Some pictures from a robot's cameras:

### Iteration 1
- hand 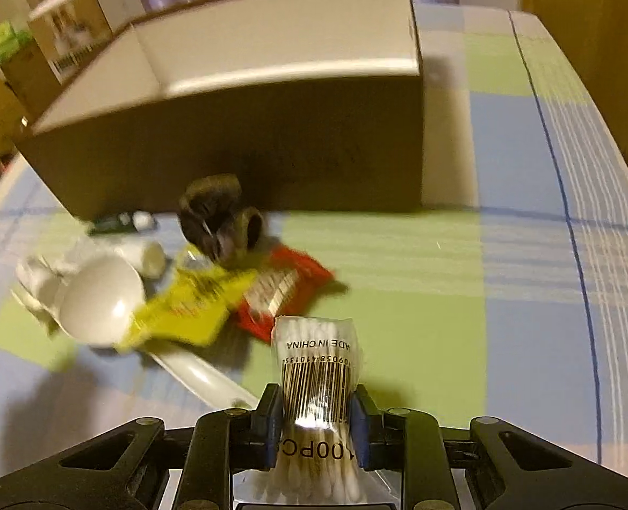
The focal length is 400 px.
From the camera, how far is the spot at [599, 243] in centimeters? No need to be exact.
About 25 centimetres.
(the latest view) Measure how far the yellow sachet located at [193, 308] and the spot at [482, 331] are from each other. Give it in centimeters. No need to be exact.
About 18 centimetres.

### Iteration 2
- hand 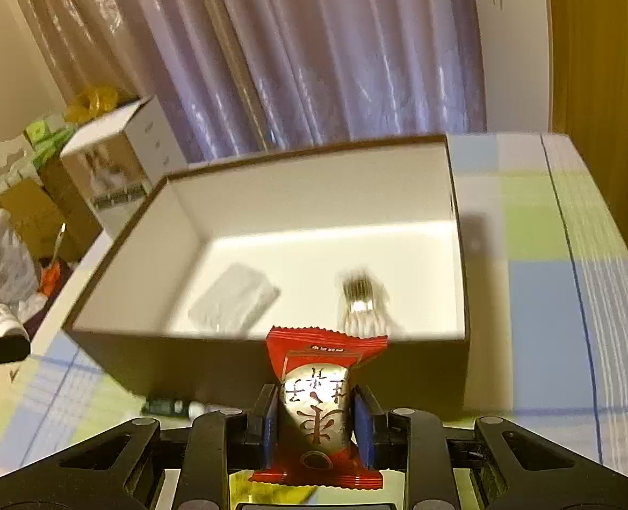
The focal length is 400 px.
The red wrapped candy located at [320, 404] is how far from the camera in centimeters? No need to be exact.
About 12 centimetres.
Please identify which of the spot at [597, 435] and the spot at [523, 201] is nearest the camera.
The spot at [597, 435].
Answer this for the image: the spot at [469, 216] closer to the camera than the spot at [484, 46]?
Yes.
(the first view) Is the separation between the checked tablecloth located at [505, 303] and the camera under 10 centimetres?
No.
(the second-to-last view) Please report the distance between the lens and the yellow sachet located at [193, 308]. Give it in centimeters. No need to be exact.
About 24 centimetres.
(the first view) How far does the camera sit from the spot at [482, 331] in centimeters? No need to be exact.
About 23 centimetres.
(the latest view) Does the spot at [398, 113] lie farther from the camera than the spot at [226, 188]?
Yes.
